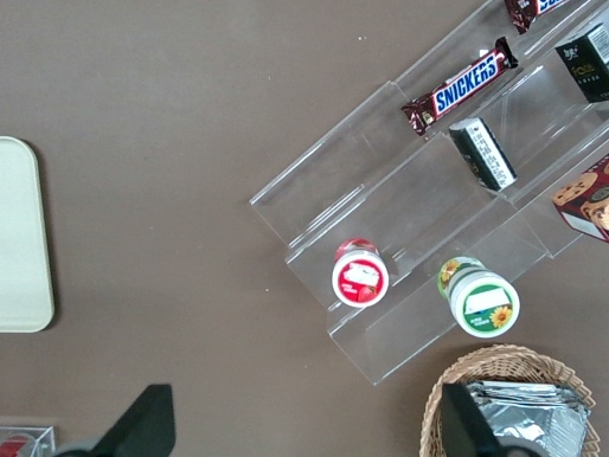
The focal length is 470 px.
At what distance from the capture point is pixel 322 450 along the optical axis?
26.21 inches

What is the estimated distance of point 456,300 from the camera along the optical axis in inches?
14.70

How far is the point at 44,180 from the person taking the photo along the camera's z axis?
2.015 ft

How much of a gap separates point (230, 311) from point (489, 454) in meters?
0.555

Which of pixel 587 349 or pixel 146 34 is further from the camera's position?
pixel 587 349

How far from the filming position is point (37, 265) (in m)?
0.636

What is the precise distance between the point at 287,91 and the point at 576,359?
527 mm

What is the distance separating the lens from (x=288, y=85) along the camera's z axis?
1.884ft

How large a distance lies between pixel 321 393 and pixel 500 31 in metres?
0.519

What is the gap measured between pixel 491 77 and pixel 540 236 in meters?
0.189

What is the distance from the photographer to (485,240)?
54.0cm

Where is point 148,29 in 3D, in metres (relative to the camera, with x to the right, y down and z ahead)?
(-0.183, -0.236, 0.572)

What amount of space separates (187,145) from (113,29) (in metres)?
0.155

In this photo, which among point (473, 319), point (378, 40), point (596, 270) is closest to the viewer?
point (473, 319)

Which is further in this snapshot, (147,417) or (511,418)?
(511,418)

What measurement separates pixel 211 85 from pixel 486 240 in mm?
378

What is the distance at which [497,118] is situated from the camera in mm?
565

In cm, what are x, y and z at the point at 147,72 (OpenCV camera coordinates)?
(-18.7, -18.7, 58.2)

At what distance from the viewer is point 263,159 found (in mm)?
595

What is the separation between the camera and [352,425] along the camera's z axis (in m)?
0.656

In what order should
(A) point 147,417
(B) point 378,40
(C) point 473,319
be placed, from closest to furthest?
1. (A) point 147,417
2. (C) point 473,319
3. (B) point 378,40

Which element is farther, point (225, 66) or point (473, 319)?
point (225, 66)

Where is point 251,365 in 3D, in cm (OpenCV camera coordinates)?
(-7.1, 18.7, 65.0)
